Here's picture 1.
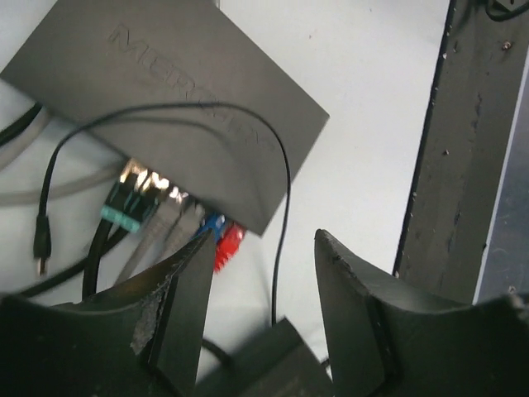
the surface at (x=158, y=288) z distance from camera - 0.083 m.
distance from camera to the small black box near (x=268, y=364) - 0.214 m.
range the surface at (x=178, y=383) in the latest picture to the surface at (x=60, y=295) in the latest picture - 0.141 m.
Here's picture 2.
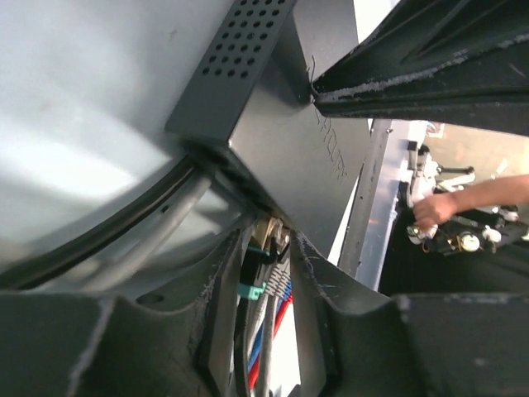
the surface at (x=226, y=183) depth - 0.131 m.
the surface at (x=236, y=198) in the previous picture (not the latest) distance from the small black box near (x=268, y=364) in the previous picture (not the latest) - 0.113 m.
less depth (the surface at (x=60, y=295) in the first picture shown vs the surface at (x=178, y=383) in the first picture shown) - The surface at (x=178, y=383) in the first picture shown.
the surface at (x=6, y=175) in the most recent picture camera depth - 0.070 m.
